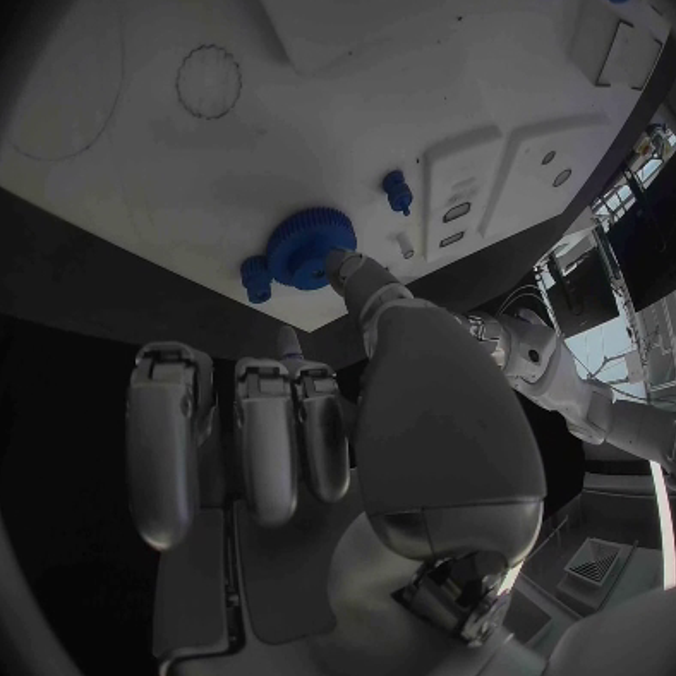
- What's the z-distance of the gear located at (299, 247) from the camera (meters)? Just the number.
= 0.132
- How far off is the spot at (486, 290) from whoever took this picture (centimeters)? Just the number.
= 44.8
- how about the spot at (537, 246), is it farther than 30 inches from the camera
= No.
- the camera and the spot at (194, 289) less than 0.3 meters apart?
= Yes.
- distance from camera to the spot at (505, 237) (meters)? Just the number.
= 0.227
